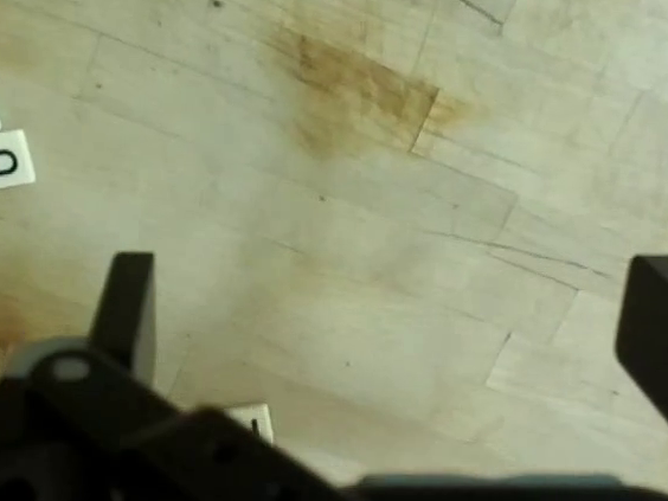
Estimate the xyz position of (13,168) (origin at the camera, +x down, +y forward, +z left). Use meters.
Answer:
(-0.027, 0.279, 0.107)

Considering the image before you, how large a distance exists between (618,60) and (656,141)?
0.031 m

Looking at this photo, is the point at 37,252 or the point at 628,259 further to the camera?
the point at 628,259

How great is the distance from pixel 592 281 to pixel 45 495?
0.240 metres

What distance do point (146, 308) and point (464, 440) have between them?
0.220m

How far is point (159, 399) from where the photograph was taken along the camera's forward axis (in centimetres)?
10.7

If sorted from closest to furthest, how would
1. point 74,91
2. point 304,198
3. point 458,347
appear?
1. point 74,91
2. point 304,198
3. point 458,347

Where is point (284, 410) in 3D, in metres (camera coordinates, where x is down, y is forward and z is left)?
(0.058, 0.322, 0.019)

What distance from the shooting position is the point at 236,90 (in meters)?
0.280

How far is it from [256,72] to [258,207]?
4.6 cm

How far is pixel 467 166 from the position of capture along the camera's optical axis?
0.297m

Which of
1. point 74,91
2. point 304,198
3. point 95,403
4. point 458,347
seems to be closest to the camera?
point 95,403

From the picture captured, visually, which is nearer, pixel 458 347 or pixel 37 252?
pixel 37 252

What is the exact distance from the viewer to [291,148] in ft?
0.948

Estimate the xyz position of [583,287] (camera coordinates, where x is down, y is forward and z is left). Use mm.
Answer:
(12, 316, -85)

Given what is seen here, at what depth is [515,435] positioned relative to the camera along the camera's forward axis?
33.4cm

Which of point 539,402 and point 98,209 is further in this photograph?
point 539,402

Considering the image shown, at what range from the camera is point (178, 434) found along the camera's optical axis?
9.4cm

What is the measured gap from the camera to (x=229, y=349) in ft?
1.023

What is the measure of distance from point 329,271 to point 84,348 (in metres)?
0.191

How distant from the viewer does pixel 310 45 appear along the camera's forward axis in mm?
278

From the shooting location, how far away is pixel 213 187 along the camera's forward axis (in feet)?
0.953
